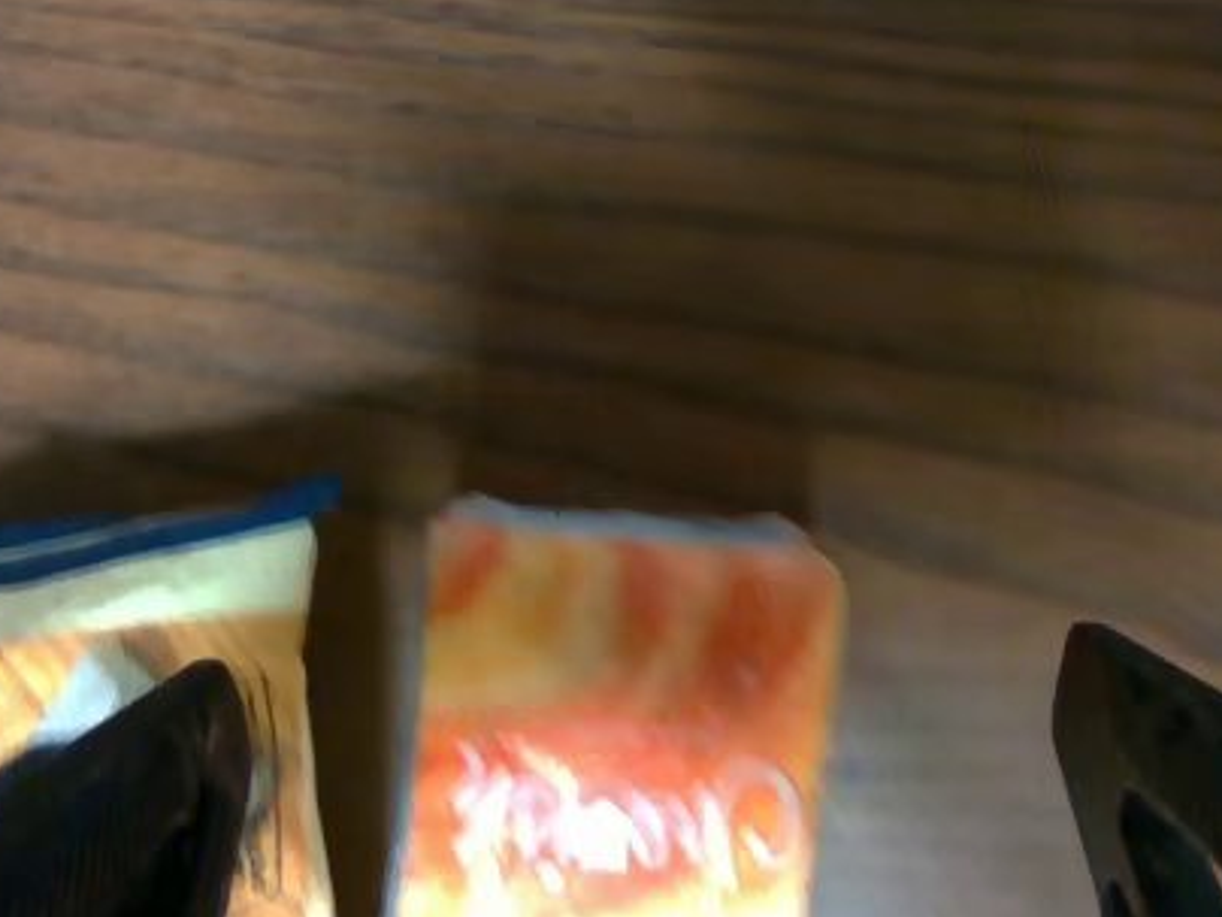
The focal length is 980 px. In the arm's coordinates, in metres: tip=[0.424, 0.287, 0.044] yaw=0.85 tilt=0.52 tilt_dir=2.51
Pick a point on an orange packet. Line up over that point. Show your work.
Orange packet: pixel (627, 631)
Going straight down, the gripper lands at: (631, 687)
Error right in the image ≈ -0.001 m
Error up in the image ≈ 0.006 m
Image right, in the arm's axes = (cos(yaw), sin(yaw)) = (cos(0.85), sin(0.85)) = (0.660, 0.751)
Image up, in the arm's axes = (-sin(yaw), cos(yaw)) = (-0.751, 0.660)
Move = error right · image right + error up · image up = -0.001 · (0.660, 0.751) + 0.006 · (-0.751, 0.660) = (-0.005, 0.003) m
New position = tip + move = (0.424, 0.287) + (-0.005, 0.003) = (0.419, 0.290) m
Length of the move = √((-0.005)² + 0.003²) = 0.006 m
Lined up before the move (within 0.02 m)? 0.006 < 0.02, so yes
